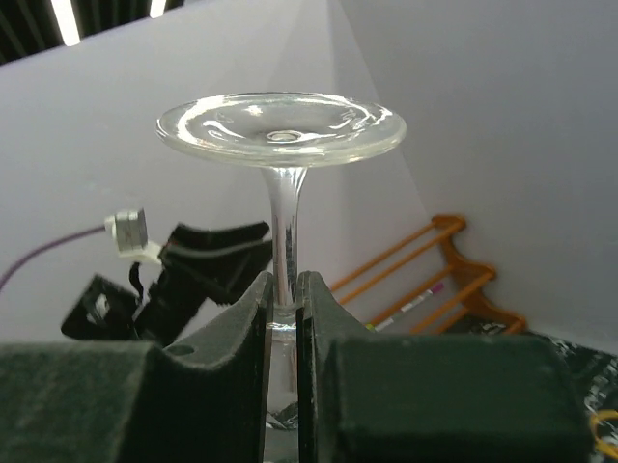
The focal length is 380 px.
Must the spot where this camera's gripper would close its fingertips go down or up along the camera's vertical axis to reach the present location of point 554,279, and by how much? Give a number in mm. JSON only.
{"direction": "down", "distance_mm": 75}

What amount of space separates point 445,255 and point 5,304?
0.953 metres

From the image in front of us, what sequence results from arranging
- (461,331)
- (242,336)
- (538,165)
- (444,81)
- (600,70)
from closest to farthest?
(242,336) → (600,70) → (538,165) → (444,81) → (461,331)

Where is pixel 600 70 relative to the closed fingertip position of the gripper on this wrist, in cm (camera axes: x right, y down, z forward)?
(43.4, -25.8, 40.1)

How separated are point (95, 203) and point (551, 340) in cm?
97.6

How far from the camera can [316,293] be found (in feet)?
0.369

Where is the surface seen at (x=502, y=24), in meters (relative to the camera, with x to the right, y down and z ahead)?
(0.321, -0.351, 0.625)

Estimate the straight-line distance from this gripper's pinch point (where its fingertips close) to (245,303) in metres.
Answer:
0.047

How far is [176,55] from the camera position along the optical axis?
721 millimetres

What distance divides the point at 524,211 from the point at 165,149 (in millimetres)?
723

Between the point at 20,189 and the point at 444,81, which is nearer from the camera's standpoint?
the point at 20,189

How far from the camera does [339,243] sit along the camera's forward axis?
0.895 metres

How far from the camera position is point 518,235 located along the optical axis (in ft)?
2.648

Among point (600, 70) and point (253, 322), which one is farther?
point (600, 70)

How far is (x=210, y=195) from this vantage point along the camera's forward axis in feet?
2.501

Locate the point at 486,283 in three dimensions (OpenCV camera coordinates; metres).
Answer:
(0.443, 0.121, 0.950)

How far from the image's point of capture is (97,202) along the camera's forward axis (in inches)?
26.79

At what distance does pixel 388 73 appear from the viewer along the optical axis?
0.869 m

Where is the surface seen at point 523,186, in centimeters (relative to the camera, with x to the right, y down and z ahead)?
(42.0, -9.5, 73.9)

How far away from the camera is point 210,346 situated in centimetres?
7.4

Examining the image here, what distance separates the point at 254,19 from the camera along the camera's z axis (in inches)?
30.70

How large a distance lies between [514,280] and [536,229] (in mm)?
160

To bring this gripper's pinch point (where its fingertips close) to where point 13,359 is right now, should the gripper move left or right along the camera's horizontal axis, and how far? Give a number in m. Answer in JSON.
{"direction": "left", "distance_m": 0.017}

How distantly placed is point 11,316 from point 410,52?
0.902 m

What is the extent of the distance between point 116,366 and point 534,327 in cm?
103.5

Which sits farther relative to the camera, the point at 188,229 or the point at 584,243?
the point at 584,243

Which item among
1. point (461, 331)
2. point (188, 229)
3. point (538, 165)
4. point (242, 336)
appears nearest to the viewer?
point (242, 336)
